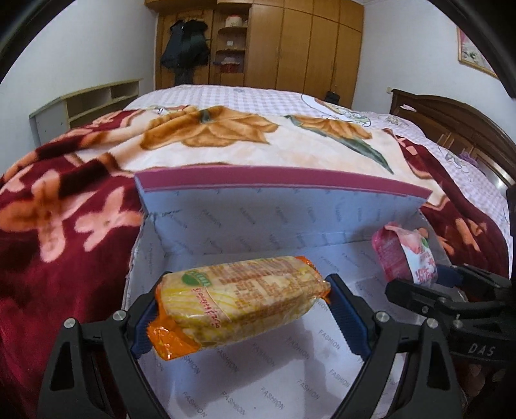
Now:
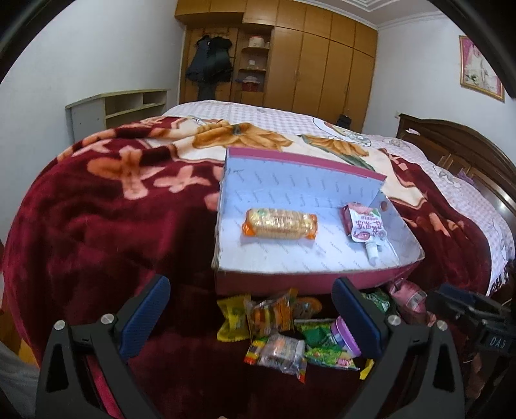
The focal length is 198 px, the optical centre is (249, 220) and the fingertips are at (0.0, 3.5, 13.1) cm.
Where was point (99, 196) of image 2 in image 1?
[9, 265]
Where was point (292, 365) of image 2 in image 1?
out of view
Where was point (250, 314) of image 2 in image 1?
out of view
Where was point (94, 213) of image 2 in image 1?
[5, 296]
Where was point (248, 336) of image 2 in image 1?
out of view
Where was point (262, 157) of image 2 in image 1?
[213, 183]
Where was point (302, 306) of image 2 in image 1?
out of view
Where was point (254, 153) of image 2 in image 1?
[197, 179]
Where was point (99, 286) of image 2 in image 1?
out of view
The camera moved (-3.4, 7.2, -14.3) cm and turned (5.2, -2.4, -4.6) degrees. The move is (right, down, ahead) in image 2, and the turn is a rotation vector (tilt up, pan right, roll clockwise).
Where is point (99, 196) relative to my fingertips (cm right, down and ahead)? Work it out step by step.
Same point in image 1: (9, 265)
Lens distortion: too large to triangulate
Depth by eye ≈ 23.3 cm
Right of the camera ≈ -22.5 cm
Down from the camera ≈ -3.6 cm
Offset = (right, down, depth) - fingertips = (-22.5, -3.6, 23.3) - (0.0, 3.5, 13.1) = (-22.5, -7.1, 10.2) cm
Between the fingers? no
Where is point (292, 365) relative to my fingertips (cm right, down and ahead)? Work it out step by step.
Same point in image 1: out of view, so can't triangulate
Depth by eye ≈ 14.1 cm
Right of the camera ≈ 3.9 cm
Down from the camera ≈ 13.2 cm
Offset = (right, down, depth) - fingertips = (3.9, 13.2, 14.1) - (0.0, 3.5, 13.1) = (3.9, 9.7, 1.0) cm
Between the fingers? no
